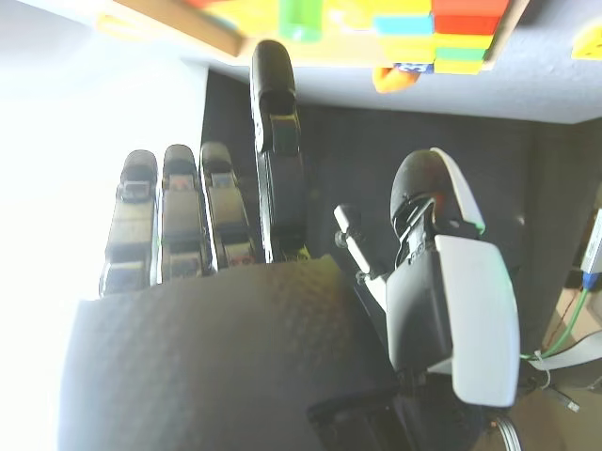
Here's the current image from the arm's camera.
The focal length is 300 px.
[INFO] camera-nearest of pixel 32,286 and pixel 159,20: Pixel 159,20.
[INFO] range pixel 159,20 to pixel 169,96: 282 millimetres.
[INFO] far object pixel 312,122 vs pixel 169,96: Pixel 312,122.
